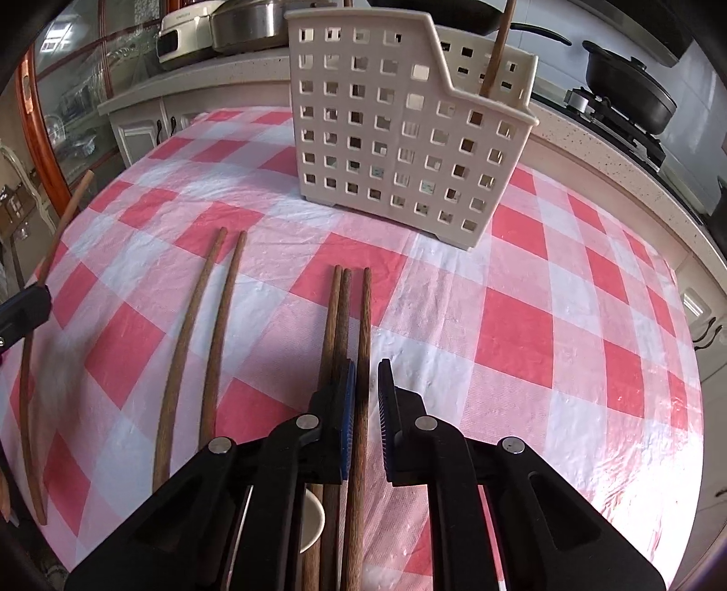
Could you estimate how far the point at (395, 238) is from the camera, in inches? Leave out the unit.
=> 7.6
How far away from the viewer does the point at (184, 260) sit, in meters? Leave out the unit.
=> 0.169
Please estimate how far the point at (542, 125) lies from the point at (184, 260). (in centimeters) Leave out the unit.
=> 39.3
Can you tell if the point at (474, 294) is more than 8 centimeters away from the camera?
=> Yes.
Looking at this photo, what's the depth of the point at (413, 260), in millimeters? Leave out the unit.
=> 182
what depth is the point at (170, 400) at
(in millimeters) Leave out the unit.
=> 115
